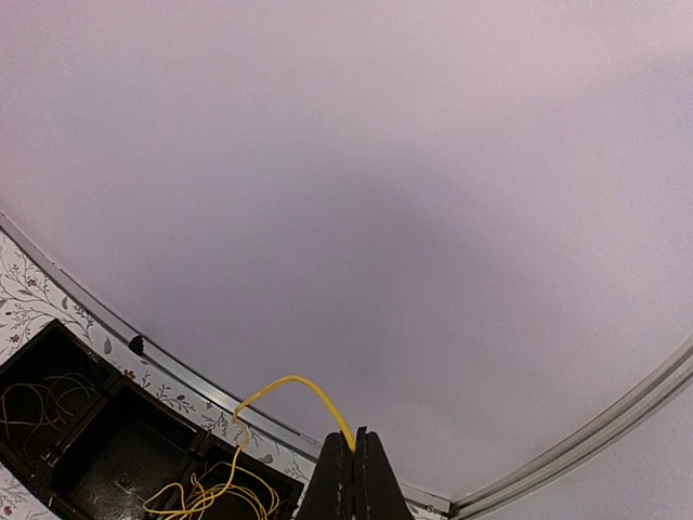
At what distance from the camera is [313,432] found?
48.3 centimetres

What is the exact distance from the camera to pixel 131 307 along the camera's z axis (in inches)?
18.63

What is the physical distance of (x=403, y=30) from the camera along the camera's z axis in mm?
226

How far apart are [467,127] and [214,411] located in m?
0.455

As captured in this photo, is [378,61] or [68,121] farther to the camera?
[68,121]

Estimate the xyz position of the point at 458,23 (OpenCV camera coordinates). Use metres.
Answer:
(0.076, -0.161, 0.212)

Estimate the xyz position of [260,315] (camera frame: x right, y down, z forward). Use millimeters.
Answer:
(-97, 64, 397)

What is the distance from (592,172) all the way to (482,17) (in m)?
0.139

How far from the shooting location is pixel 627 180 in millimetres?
223

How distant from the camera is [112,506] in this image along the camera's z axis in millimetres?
290

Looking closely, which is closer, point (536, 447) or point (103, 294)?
point (536, 447)

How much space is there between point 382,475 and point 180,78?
0.344m

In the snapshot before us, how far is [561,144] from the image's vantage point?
0.754 ft

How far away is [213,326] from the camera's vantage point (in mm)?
431

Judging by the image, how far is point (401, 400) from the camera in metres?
0.401

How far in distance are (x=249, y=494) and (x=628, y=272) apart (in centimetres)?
45.7

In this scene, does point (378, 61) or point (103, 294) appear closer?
point (378, 61)

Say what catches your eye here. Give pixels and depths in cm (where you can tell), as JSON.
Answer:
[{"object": "black tray", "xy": [81, 462], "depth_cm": 30.4}, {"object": "yellow cable", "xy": [283, 381]}]
